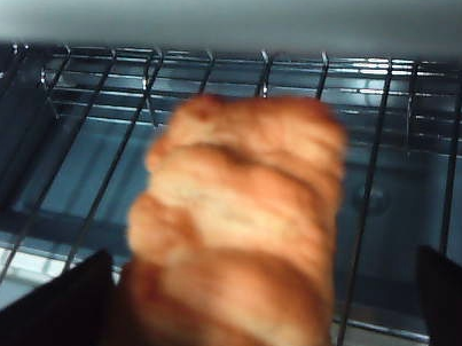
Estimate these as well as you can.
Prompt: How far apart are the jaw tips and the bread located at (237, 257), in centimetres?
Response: approx. 1.2 centimetres

